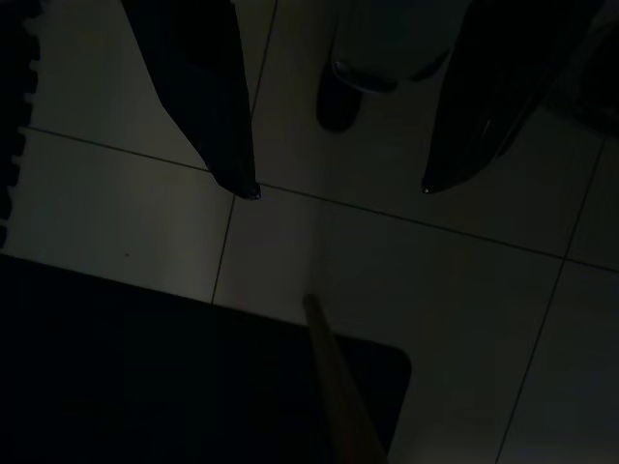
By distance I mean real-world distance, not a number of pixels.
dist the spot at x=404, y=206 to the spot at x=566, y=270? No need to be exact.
320mm
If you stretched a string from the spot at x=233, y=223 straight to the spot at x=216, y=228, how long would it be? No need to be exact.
34mm
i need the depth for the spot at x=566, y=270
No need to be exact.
689mm
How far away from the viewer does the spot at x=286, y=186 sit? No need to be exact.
674mm
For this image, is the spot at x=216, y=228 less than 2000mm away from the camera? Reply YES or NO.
YES
